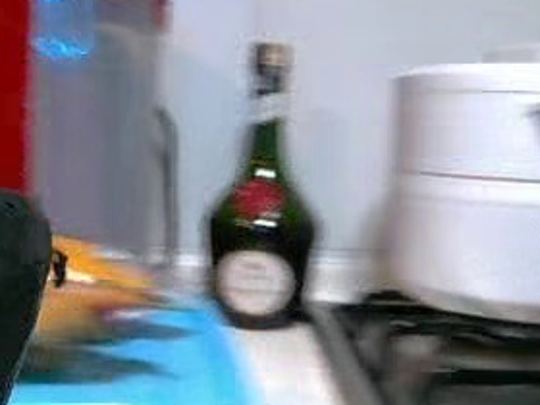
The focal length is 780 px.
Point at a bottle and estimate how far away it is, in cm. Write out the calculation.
Pixel: (263, 232)
Edge pixels: (262, 43), (262, 328)
Size in the image = 328 − 43 = 285 px
Actual size ≈ 23.7 cm
Distance from the camera = focal length × actual size ÷ size in the image = 780 × 23.7 ÷ 285 = 64.9 cm
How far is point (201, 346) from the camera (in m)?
0.287
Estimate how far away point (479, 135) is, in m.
0.515
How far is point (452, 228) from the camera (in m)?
0.526
